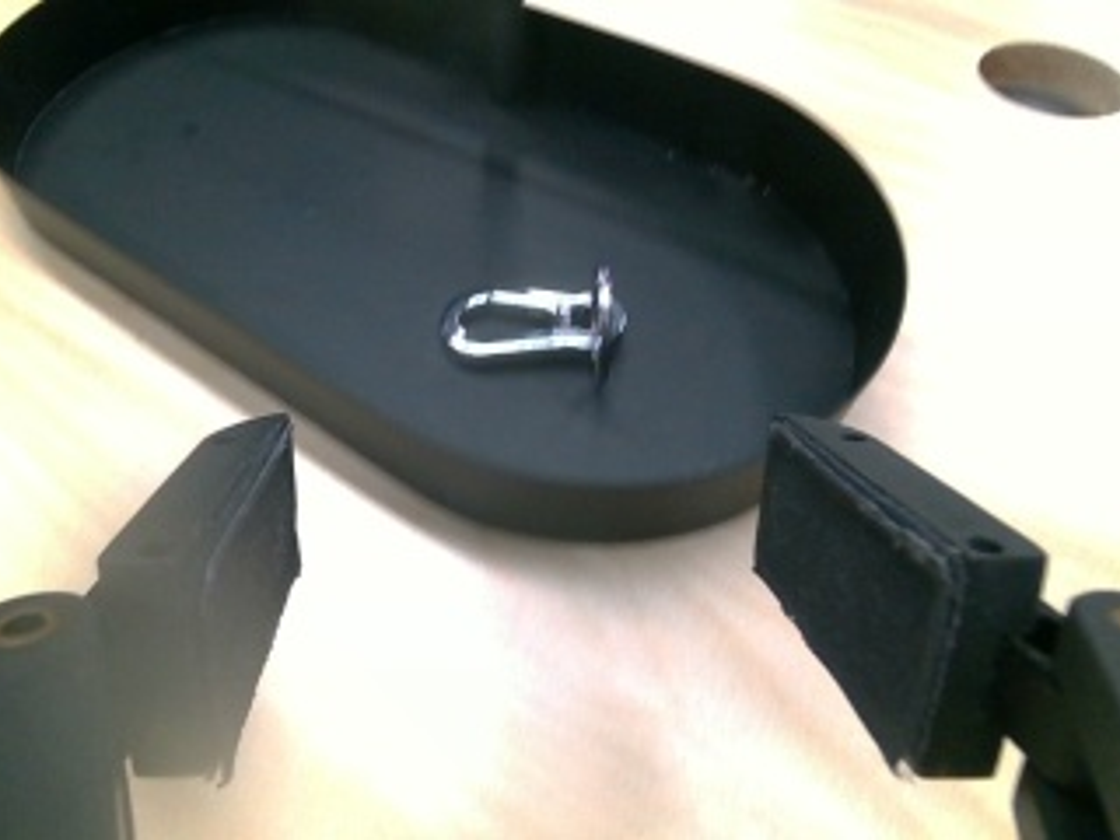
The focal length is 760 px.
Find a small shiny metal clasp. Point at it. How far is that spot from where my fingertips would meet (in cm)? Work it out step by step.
Where the fingertips would meet: at (520, 463), depth ≈ 11.2 cm
Small shiny metal clasp: at (582, 316), depth ≈ 20.8 cm
Ahead = object depth − fingertip depth = 20.8 − 11.2 = 9.6 cm
Right of the fingertips ≈ 2.5 cm
Down from the fingertips ≈ -3.4 cm
Distance = √(ahead² + right² + down²) = √(9.6² + 2.5² + (-3.4)²) = 10.5 cm
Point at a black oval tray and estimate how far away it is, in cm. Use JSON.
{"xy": [309, 166], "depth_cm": 25.6}
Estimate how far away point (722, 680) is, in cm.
15.8
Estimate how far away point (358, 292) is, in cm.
22.2
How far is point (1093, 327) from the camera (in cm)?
20.8
